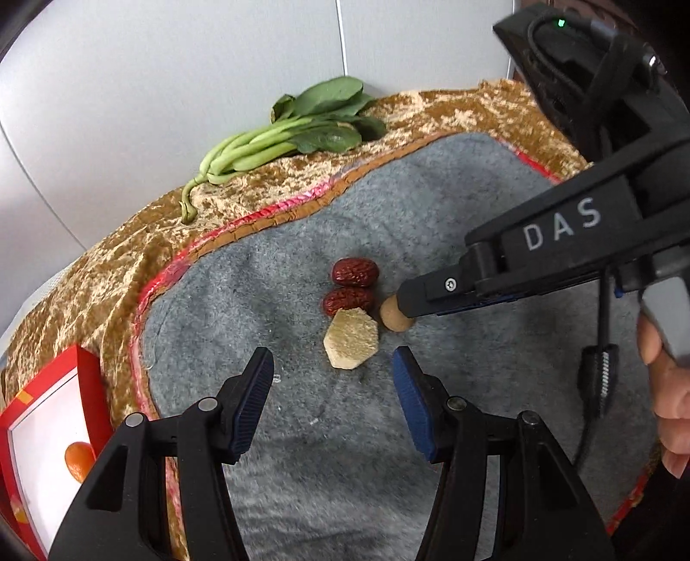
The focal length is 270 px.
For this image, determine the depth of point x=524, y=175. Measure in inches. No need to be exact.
Around 8 in.
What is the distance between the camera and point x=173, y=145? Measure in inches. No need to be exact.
9 in, roughly.
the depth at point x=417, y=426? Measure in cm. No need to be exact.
That's 7 cm.
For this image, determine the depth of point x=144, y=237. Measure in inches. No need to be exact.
Somewhere near 9 in.
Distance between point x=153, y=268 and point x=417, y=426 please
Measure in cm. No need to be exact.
approx 22 cm
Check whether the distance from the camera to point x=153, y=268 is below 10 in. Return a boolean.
true
